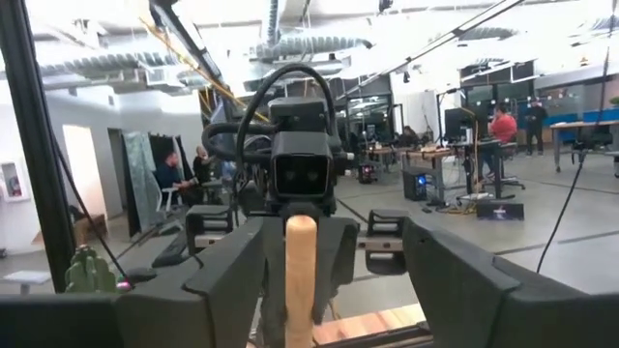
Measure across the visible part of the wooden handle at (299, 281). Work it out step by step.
Actual span ≈ 1.6 cm
Opposite edges: (286, 281), (315, 282)
Span in the image = √((315 − 286)² + (282 − 281)²) = 29 px
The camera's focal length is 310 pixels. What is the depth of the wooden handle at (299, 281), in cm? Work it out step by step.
Depth = focal length × actual span ÷ span in the image = 310 × 1.6 ÷ 29 = 17.1 cm
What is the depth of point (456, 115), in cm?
461.4
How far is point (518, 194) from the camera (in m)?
4.973
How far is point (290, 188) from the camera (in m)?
0.263
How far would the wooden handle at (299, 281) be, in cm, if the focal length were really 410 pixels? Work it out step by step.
Depth = focal length × actual span ÷ span in the image = 410 × 1.6 ÷ 29 = 22.6 cm
